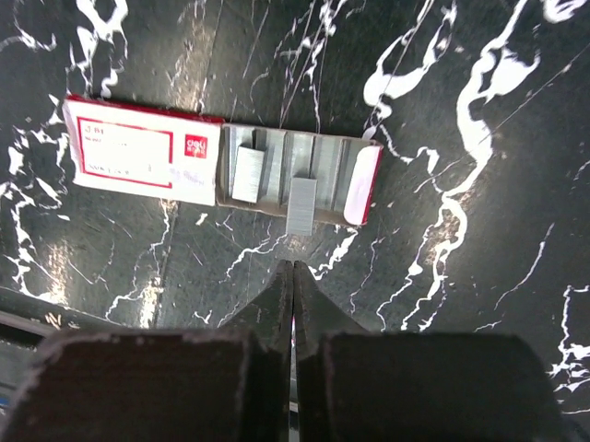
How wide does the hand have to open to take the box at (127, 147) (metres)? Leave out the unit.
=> 0.039
